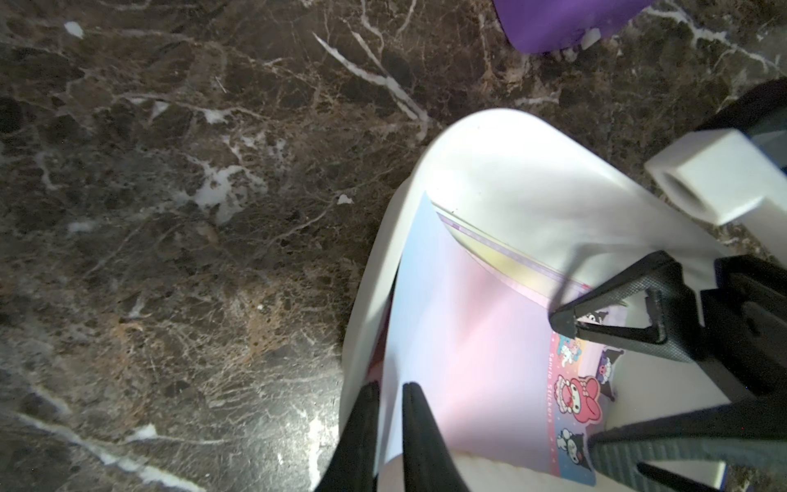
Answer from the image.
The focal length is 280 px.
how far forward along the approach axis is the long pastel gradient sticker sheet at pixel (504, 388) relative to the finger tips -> ~6 cm
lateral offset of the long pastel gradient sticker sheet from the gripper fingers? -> right: 8 cm
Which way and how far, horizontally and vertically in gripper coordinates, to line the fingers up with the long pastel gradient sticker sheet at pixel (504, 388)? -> right: 8 cm; down: 8 cm
